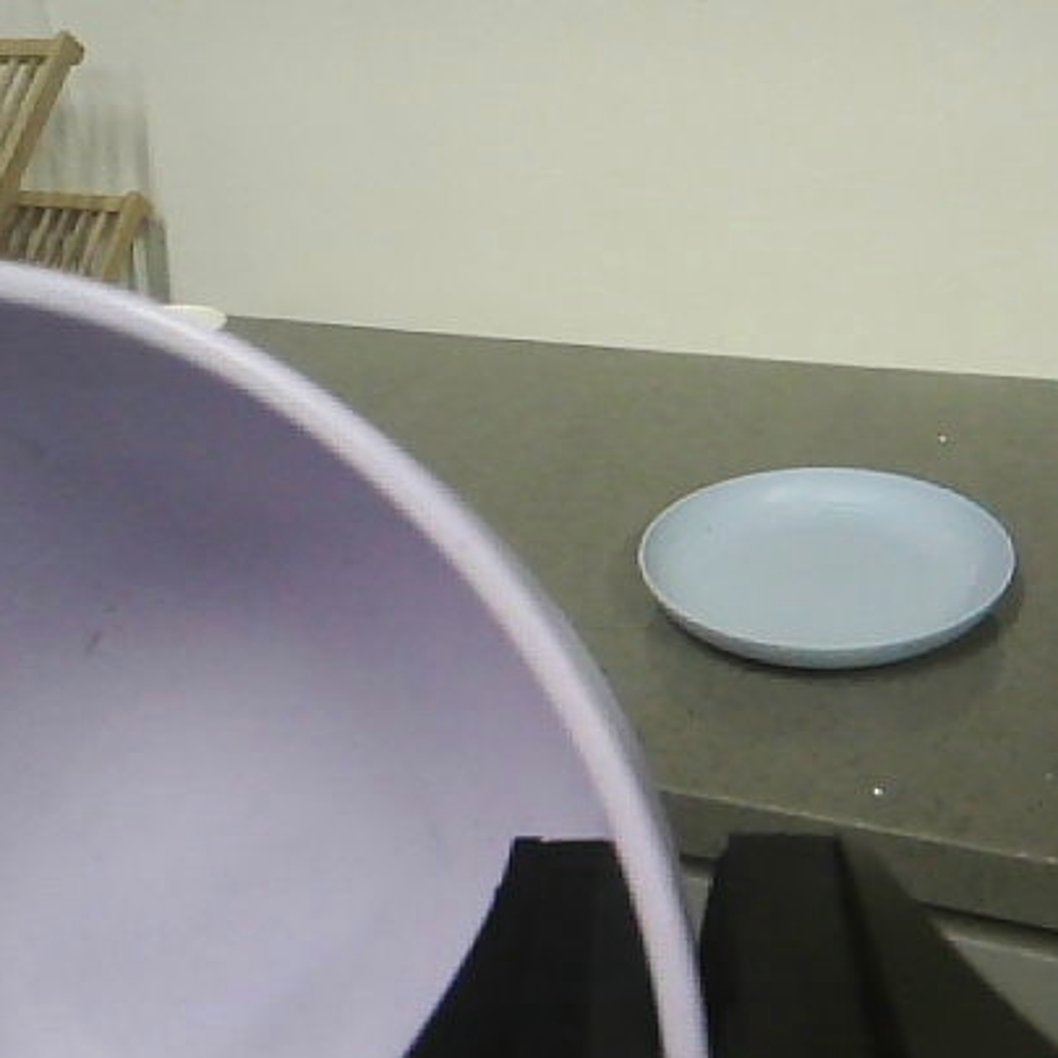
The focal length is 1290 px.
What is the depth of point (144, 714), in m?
0.152
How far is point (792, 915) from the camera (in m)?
0.102
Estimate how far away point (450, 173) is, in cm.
115.1
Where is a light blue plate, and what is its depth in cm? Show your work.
Location: (824, 568)
Edge pixels: (641, 568), (1012, 568)
Span in pixels = 1012 - 641 = 371 px
Actual span ≈ 21.6 cm
Depth = focal length · actual span / span in pixels = 1290 · 21.6 / 371 = 75.1 cm
